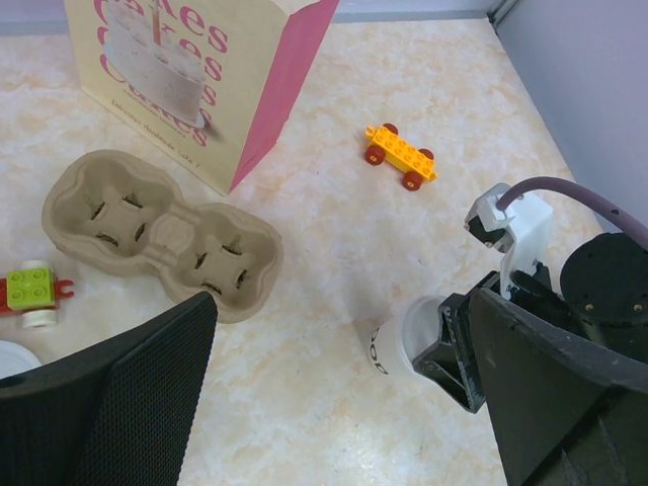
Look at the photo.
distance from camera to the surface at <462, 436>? 52.4 cm
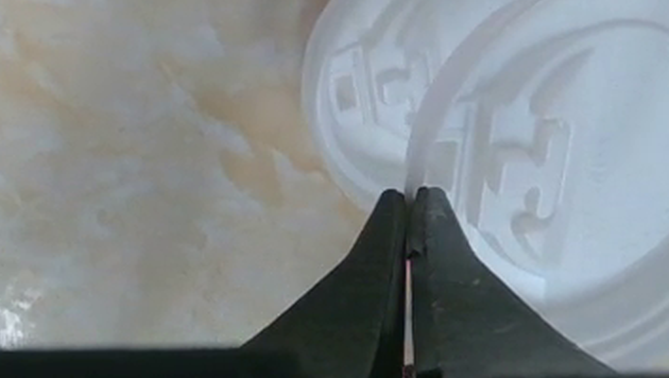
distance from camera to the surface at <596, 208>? 17.1 cm
